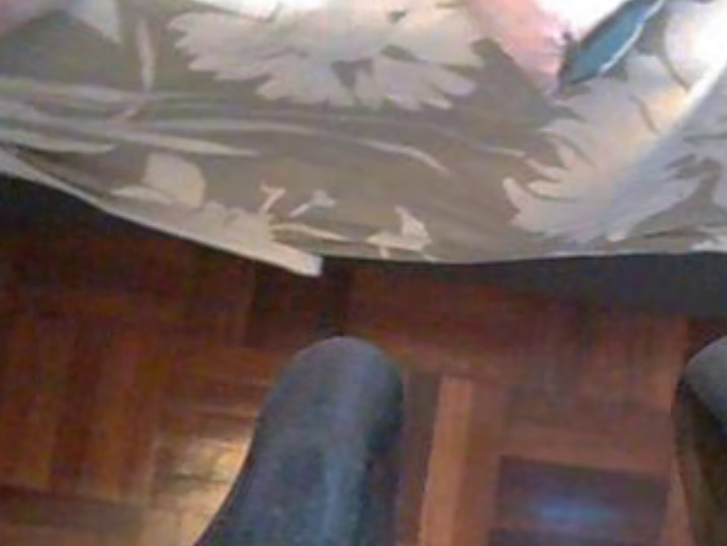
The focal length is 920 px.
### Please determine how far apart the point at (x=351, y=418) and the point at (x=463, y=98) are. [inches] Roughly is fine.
Approximately 7 inches.

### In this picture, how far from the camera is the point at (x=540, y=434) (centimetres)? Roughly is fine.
Approximately 63 centimetres.

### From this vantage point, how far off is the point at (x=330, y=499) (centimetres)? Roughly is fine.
Approximately 7 centimetres.

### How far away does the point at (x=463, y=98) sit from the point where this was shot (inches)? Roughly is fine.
Approximately 10 inches.

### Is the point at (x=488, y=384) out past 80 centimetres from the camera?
No.

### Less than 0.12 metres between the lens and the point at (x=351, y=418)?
Yes.

